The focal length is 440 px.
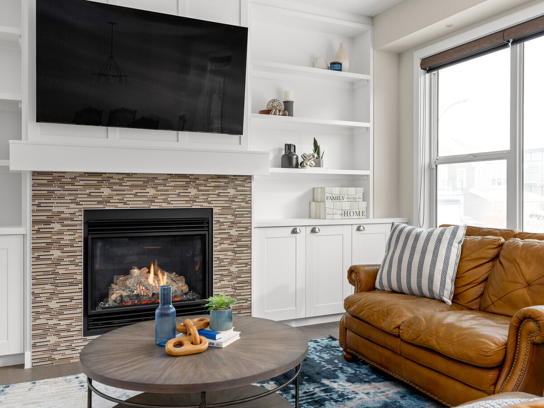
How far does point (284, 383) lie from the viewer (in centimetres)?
176

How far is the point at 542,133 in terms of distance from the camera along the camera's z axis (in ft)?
9.76

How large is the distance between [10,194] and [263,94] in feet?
7.14

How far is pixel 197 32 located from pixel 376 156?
77.7 inches

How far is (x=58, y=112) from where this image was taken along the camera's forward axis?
118 inches

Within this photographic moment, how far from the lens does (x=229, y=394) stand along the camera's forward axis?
197cm

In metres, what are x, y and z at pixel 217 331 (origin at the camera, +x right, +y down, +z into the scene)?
(-0.24, 0.57, 1.99)

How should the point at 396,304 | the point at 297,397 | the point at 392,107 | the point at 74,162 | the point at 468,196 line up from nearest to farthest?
the point at 297,397, the point at 396,304, the point at 74,162, the point at 468,196, the point at 392,107

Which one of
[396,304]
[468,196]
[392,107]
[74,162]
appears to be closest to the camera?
[396,304]

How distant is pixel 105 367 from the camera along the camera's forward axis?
65.8 inches

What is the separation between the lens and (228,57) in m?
3.43

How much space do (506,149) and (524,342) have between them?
1960 millimetres

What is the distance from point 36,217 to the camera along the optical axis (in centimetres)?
298

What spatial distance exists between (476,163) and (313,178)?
145 centimetres

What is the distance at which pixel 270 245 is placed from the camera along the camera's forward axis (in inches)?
142

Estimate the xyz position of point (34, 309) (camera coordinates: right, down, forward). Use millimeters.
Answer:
(-1569, 695, 2970)

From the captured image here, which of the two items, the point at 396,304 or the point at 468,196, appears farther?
the point at 468,196

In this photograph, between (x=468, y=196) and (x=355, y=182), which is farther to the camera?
(x=355, y=182)

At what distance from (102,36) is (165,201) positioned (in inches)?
48.1

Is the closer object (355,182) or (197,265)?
(197,265)

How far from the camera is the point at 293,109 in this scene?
4.02m

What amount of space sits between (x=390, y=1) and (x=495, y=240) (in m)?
2.39

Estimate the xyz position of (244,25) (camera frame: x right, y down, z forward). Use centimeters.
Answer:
(-22, -145, 354)
